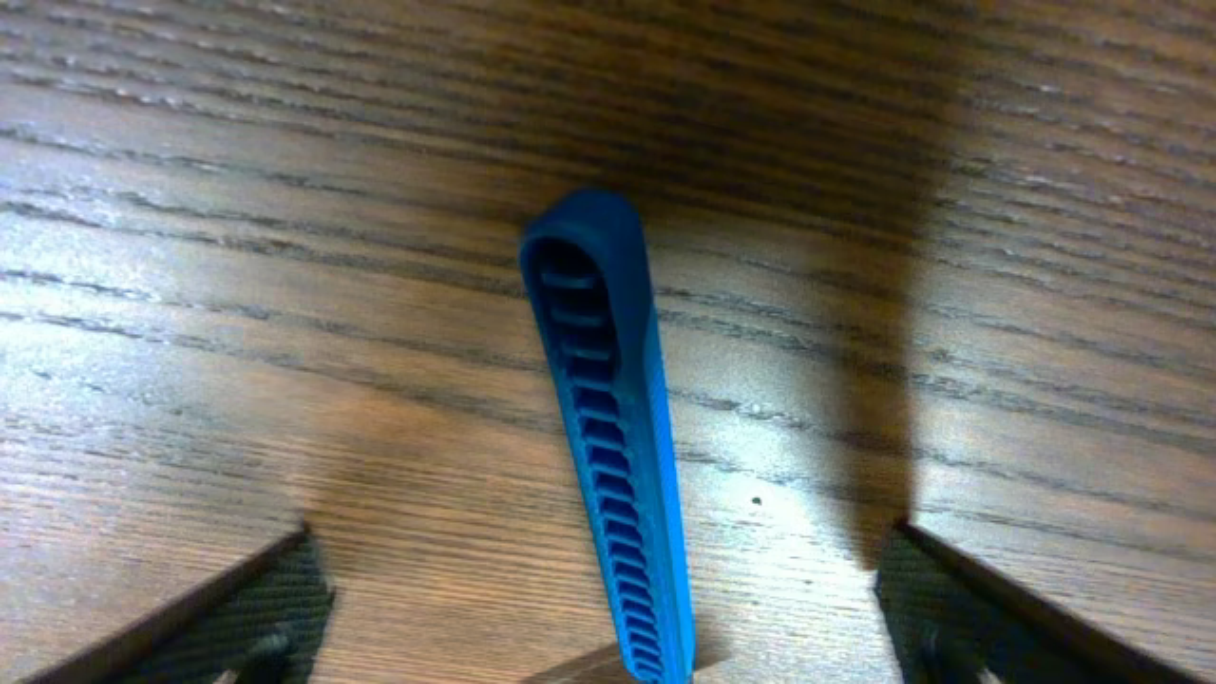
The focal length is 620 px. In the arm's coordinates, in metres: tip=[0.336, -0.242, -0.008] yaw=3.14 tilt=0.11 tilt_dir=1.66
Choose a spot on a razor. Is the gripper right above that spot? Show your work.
Razor: pixel (618, 474)
Where the gripper would land: (605, 561)
Error right in the picture ≈ 0.001 m
Error up in the picture ≈ 0.027 m
Picture right, in the arm's axes = (cos(yaw), sin(yaw)) = (cos(3.14), sin(3.14)) = (-1.000, 0.002)
Picture up, in the arm's axes = (-sin(yaw), cos(yaw)) = (-0.002, -1.000)
Move = error right × picture right + error up × picture up = 0.001 × (-1.000, 0.002) + 0.027 × (-0.002, -1.000) = (-0.001, -0.027) m
Goal = tip + move = (0.336, -0.242) + (-0.001, -0.027) = (0.335, -0.269) m
Distance to move = √((-0.001)² + (-0.027)²) = 0.027 m
Lined up (within 0.02 m)? 0.027 ≥ 0.02, so no
